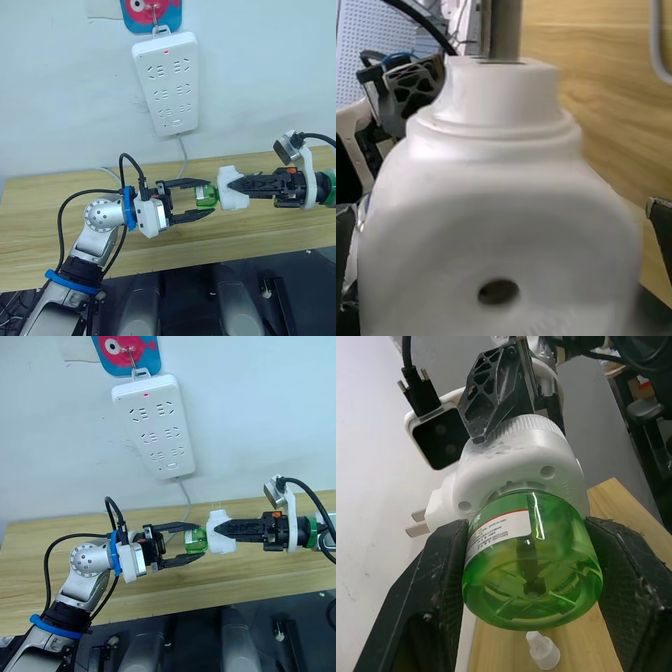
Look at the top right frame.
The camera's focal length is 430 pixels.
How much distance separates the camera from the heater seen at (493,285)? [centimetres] 9.3cm
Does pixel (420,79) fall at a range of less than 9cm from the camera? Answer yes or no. no
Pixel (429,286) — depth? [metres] 0.087m
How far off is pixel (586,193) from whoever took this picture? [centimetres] 8.1cm
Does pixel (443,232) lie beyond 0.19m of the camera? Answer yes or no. no
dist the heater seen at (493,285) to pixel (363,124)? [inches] 5.4in
